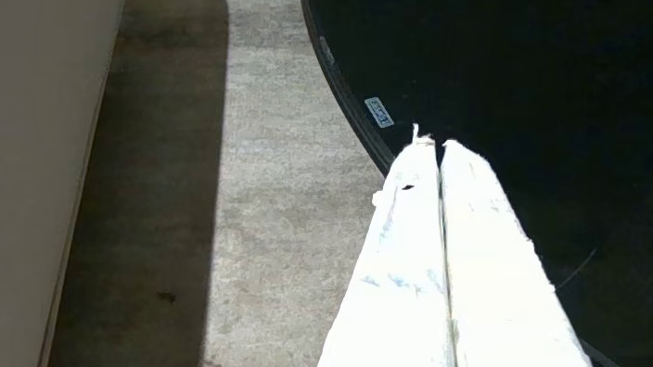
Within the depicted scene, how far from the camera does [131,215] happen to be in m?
0.849

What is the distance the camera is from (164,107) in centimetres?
96.4

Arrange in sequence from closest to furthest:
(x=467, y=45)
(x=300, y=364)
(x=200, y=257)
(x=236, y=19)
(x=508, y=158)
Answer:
(x=508, y=158)
(x=467, y=45)
(x=300, y=364)
(x=200, y=257)
(x=236, y=19)

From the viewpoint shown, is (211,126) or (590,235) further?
(211,126)

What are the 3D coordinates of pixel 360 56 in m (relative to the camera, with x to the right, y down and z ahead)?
(0.024, -0.087, 0.416)

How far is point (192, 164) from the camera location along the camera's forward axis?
2.956ft

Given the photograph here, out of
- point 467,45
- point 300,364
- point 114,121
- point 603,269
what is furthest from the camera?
point 114,121

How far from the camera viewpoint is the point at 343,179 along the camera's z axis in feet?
2.916

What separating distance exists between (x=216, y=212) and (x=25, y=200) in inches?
13.23

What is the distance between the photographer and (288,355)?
2.416ft

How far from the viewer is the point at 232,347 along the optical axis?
2.440 feet

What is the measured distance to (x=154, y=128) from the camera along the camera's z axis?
939mm

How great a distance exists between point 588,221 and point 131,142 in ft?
2.414

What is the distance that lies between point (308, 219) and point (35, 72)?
40.2cm

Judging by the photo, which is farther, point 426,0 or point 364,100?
point 426,0

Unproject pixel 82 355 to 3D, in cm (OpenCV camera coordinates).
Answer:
(-28.9, 20.5, 73.8)

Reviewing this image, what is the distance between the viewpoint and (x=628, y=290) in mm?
318

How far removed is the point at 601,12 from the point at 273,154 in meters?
0.553

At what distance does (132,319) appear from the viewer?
76.4 centimetres

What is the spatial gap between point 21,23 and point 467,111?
0.389 metres

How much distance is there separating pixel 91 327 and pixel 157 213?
17.3cm

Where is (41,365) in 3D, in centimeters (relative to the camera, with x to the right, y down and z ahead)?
(-25.7, 16.6, 56.5)

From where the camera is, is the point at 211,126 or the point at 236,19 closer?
the point at 211,126
